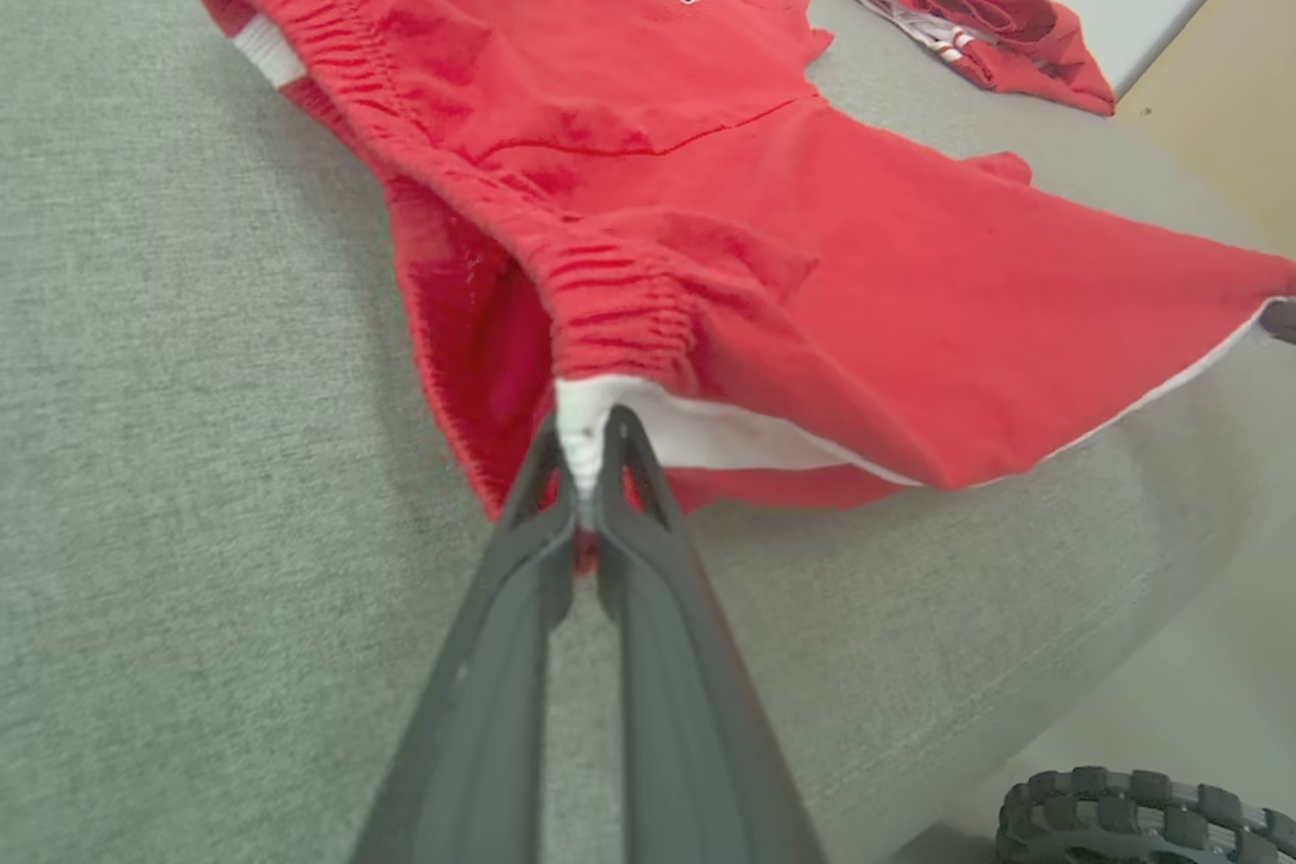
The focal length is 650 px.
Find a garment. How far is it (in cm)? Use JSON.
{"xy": [869, 321], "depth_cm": 22.6}
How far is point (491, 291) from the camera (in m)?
0.163
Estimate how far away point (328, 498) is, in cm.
13.6
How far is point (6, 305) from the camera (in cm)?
13.3
